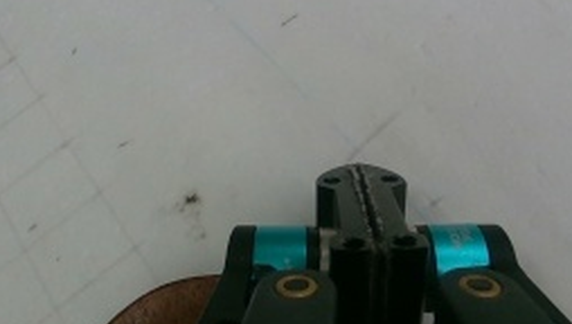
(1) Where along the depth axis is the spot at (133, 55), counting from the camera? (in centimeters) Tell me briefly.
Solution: The spot at (133, 55) sits 14.6 cm from the camera.
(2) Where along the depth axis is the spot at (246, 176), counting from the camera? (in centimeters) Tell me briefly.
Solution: The spot at (246, 176) sits 12.2 cm from the camera.
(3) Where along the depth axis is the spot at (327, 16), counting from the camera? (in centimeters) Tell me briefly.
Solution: The spot at (327, 16) sits 13.7 cm from the camera.
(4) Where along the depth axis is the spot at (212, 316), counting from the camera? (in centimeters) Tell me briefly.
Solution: The spot at (212, 316) sits 6.6 cm from the camera.
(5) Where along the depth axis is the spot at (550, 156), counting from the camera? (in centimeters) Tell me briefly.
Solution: The spot at (550, 156) sits 10.9 cm from the camera.
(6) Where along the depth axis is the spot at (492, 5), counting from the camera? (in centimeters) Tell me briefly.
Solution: The spot at (492, 5) sits 12.8 cm from the camera.
